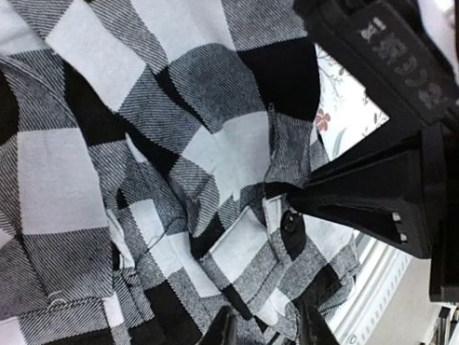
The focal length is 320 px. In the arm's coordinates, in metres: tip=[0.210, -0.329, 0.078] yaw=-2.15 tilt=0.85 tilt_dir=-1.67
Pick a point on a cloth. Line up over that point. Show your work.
Cloth: at (145, 70)
Going straight down, the gripper lands at: (177, 263)
Error right in the picture ≈ -0.014 m
Error up in the picture ≈ 0.083 m
Picture right, in the arm's axes = (cos(yaw), sin(yaw)) = (cos(-2.15), sin(-2.15)) = (-0.547, -0.837)
Picture up, in the arm's axes = (-sin(yaw), cos(yaw)) = (0.837, -0.547)
Move = error right × picture right + error up × picture up = -0.014 × (-0.547, -0.837) + 0.083 × (0.837, -0.547) = (0.077, -0.034) m
Target = tip + move = (0.210, -0.329) + (0.077, -0.034) = (0.287, -0.363) m
Length of the move = √(0.077² + (-0.034)²) = 0.084 m
Already lined up (within 0.02 m)? 0.084 ≥ 0.02, so no
